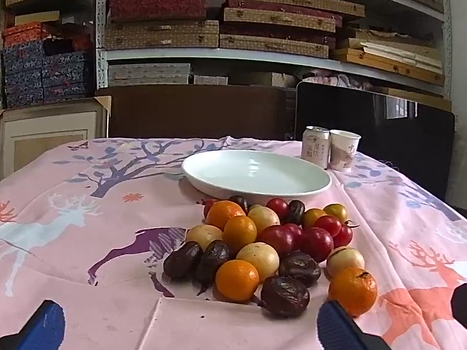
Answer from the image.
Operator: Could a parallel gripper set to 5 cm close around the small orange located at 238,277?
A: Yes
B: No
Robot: A
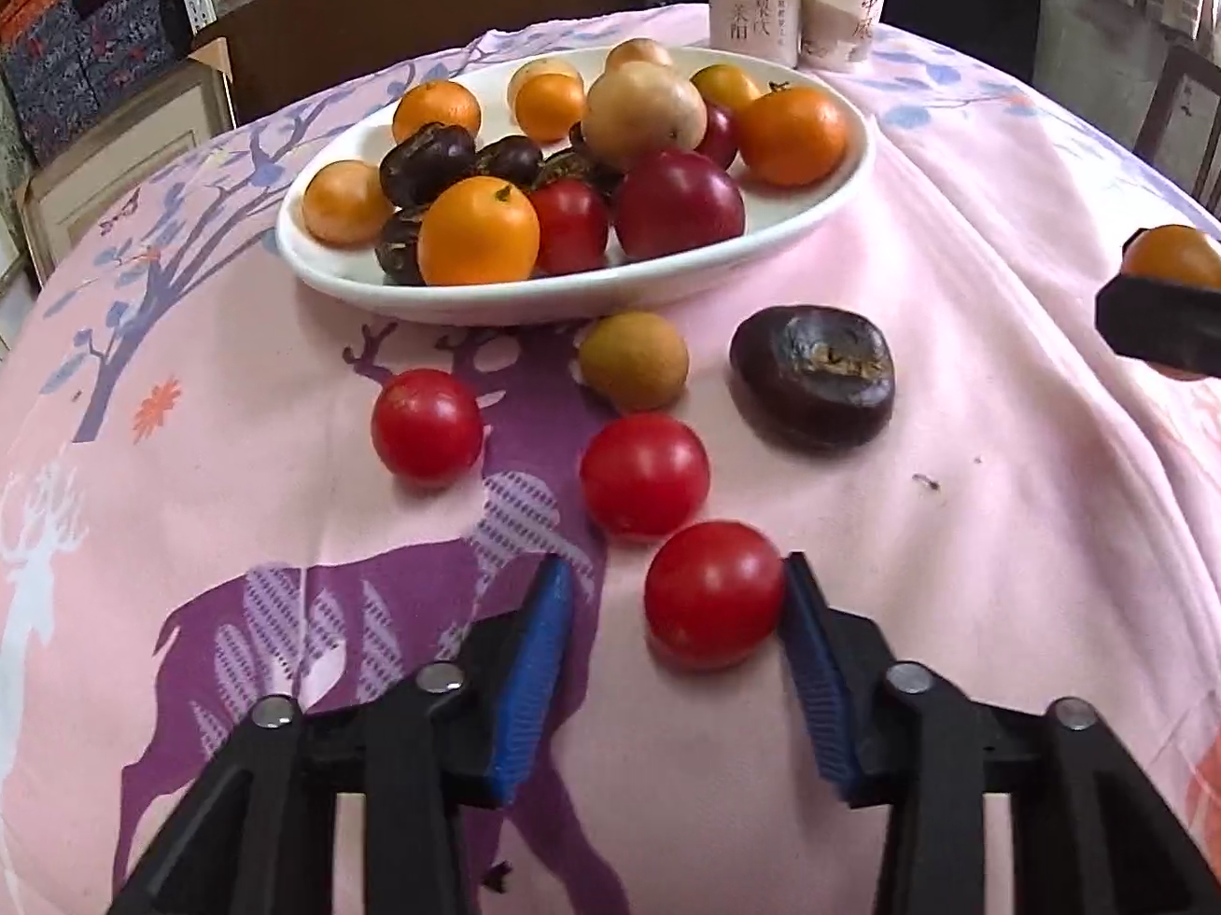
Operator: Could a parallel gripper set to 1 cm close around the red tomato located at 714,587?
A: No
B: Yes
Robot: A
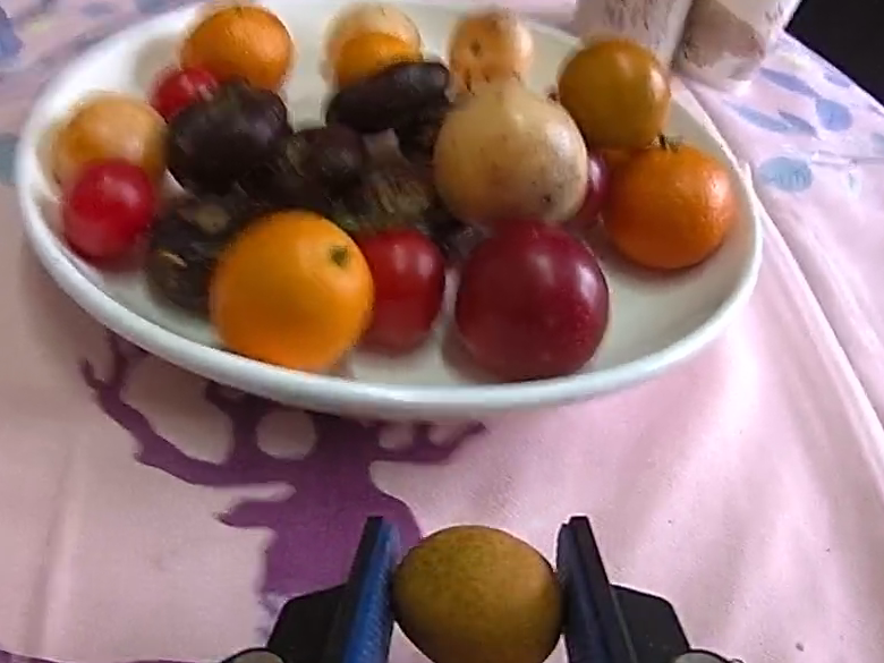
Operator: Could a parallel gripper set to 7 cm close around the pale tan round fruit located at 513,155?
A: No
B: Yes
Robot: B
